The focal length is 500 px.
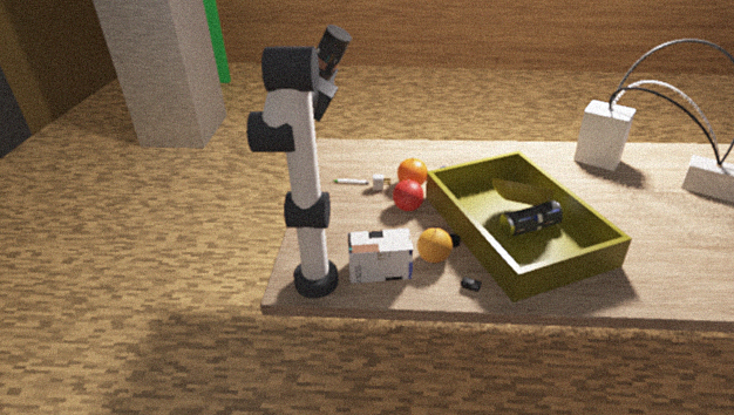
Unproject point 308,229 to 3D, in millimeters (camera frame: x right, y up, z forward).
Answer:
(-102, -38, 890)

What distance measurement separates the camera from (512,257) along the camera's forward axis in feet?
3.424

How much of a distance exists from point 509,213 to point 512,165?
23.4 cm

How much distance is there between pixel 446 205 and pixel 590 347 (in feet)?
2.725

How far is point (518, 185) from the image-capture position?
3.448 ft

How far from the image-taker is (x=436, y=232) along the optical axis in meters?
1.016

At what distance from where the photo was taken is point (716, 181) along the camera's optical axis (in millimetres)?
1175

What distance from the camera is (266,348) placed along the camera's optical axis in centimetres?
162.7

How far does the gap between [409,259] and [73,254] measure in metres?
1.652

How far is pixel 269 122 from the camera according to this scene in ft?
2.536

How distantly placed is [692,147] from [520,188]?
70.0 centimetres

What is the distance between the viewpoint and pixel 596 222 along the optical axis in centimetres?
104.0

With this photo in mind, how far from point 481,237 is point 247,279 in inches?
44.52

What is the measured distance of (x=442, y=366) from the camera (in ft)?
5.084

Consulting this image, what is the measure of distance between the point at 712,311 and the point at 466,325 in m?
0.847

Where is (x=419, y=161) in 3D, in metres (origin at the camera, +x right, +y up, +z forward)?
(0.130, 0.115, 1.240)

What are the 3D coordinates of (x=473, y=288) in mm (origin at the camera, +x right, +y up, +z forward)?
(205, -157, 965)

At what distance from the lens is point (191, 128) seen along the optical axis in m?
2.658
